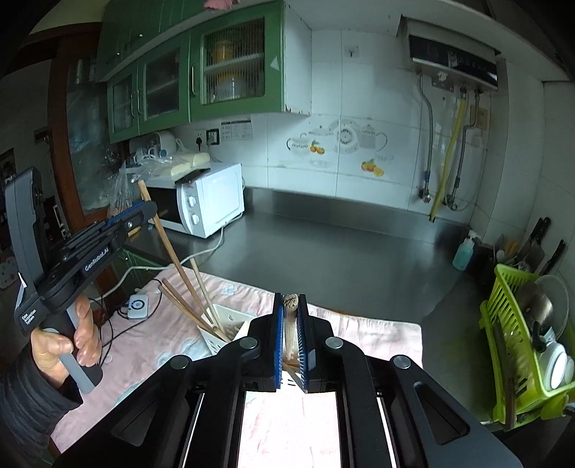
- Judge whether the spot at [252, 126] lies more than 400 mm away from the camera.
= yep
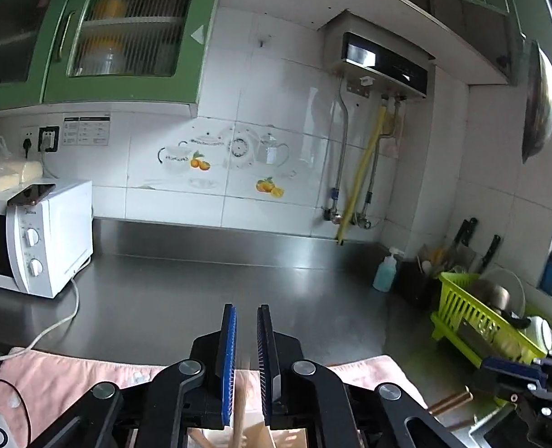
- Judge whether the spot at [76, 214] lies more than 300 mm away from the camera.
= yep
